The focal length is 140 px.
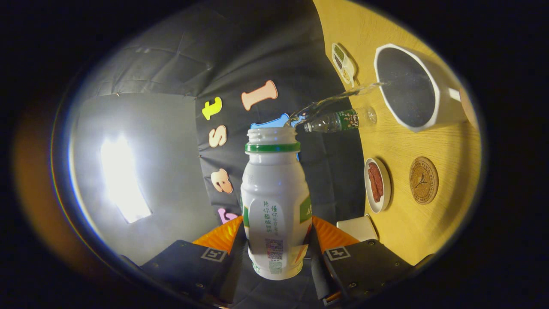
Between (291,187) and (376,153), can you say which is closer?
(291,187)

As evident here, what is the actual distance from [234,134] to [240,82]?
1.460 ft

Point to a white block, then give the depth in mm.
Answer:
(357, 227), 370 mm

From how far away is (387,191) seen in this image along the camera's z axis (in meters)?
0.241

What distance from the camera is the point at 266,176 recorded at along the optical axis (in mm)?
84

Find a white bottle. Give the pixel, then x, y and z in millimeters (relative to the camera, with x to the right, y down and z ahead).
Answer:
[274, 201], at (-2, 29, 81)

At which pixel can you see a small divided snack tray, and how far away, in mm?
(343, 62), 329 mm

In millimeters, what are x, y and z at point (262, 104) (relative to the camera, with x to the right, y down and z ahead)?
(-103, -410, 839)

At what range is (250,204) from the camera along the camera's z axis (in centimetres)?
8.6

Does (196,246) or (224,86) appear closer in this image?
(196,246)

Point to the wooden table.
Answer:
(411, 223)

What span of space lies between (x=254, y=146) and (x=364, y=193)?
0.773m

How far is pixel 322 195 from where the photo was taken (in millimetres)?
751

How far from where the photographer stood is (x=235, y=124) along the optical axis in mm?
953

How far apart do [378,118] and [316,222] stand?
1.091 feet

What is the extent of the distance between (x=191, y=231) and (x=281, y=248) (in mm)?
1905

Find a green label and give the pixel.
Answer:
(344, 119)

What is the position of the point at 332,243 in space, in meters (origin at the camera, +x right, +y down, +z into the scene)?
(0.037, 0.066, 0.075)

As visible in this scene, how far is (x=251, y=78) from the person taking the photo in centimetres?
80.9

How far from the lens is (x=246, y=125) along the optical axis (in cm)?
91.5

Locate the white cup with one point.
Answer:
[409,92]

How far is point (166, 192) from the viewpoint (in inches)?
42.81

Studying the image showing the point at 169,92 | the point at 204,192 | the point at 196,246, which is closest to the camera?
the point at 196,246
